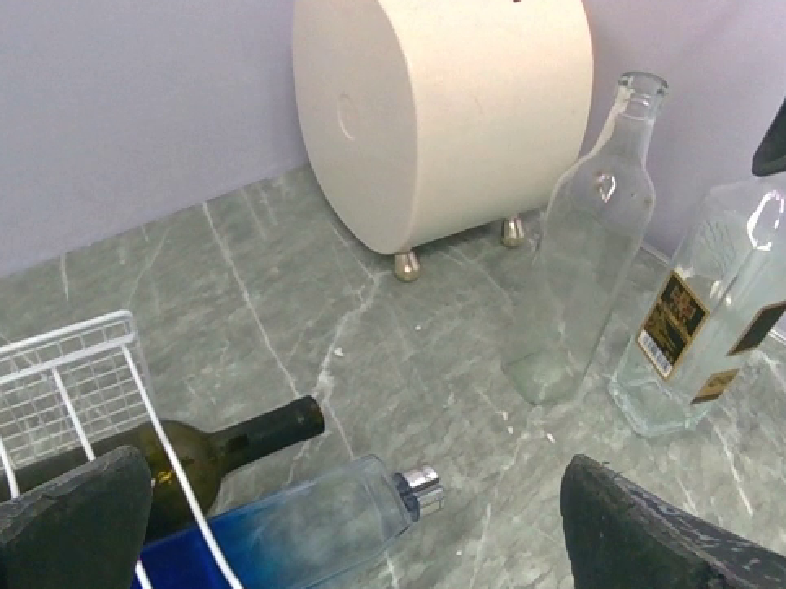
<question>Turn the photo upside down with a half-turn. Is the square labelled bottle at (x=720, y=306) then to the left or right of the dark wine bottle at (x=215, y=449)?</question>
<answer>left</answer>
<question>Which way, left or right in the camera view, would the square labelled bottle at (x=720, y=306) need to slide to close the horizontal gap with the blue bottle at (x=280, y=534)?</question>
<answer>left</answer>
